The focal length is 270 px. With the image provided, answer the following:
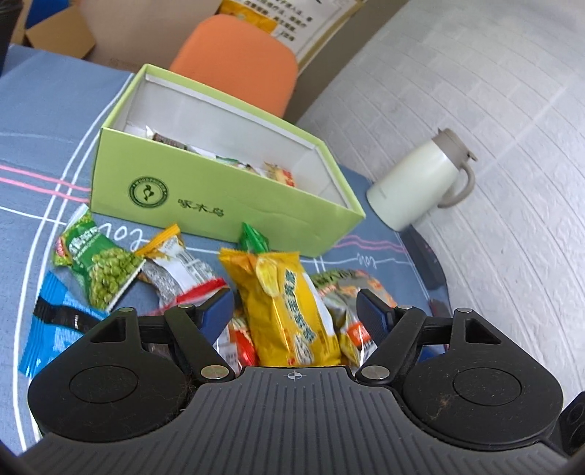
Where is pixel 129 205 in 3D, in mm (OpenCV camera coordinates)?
(-146, -21, 203)

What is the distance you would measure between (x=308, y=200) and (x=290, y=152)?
0.555ft

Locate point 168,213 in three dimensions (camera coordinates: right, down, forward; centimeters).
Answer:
(-11.7, -1.4, 22.6)

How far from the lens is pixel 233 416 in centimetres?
4.6

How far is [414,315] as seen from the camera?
0.092 metres

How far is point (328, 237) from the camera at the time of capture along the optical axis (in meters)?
0.326

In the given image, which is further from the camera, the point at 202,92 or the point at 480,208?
the point at 480,208

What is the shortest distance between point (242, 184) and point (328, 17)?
1024 millimetres

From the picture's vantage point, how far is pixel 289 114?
3.889ft

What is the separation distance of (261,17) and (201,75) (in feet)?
1.455

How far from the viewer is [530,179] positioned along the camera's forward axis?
1.429 feet

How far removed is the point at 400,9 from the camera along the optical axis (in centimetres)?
80.8

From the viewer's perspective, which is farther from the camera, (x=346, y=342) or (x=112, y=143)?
(x=346, y=342)

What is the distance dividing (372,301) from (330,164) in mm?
280

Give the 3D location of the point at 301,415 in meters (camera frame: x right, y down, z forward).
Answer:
(0.001, 0.039, 0.047)

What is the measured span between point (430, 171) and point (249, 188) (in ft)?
1.470

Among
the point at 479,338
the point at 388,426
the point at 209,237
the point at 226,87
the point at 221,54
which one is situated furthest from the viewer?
the point at 226,87

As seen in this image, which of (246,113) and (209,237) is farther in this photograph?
(246,113)

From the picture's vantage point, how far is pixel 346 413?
48 mm

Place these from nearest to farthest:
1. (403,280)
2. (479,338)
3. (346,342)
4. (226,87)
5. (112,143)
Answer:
(479,338) < (112,143) < (346,342) < (403,280) < (226,87)

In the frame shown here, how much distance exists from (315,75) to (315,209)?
1012 millimetres

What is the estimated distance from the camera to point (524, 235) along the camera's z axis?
0.436 meters

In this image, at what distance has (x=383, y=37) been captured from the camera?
86.8cm
